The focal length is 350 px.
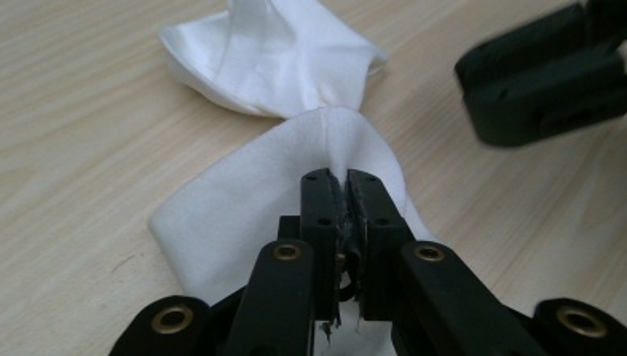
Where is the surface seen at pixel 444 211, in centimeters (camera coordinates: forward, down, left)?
(14.9, 1.4, -5.6)

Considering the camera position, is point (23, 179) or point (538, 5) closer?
point (23, 179)

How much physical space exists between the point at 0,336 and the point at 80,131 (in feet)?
0.273

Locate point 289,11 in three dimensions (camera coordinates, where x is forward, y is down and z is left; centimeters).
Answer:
(18.1, -8.6, 1.2)

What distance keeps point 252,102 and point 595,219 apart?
0.526 ft

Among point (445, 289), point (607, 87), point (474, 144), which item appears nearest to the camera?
point (445, 289)

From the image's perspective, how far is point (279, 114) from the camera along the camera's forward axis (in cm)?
15.3

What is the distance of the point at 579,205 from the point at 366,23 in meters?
0.145

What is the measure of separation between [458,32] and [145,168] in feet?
0.619

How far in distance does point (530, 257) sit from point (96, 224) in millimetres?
175

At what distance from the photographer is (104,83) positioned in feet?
0.544

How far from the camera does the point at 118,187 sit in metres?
0.141

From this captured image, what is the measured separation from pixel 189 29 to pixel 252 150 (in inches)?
3.54

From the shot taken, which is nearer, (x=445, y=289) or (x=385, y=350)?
(x=445, y=289)

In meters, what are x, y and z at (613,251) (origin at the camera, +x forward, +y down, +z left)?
(0.147, 0.031, -0.127)

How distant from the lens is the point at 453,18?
0.214 meters

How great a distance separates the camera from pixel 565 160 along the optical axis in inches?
6.63

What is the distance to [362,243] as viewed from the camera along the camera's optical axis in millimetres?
81

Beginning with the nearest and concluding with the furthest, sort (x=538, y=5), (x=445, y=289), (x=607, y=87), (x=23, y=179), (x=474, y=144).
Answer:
(x=445, y=289) < (x=607, y=87) < (x=23, y=179) < (x=474, y=144) < (x=538, y=5)

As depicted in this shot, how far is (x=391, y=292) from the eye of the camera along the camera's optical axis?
0.078m

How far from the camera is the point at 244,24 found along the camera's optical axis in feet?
0.532

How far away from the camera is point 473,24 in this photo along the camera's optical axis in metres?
0.213

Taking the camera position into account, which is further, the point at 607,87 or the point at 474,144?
the point at 474,144
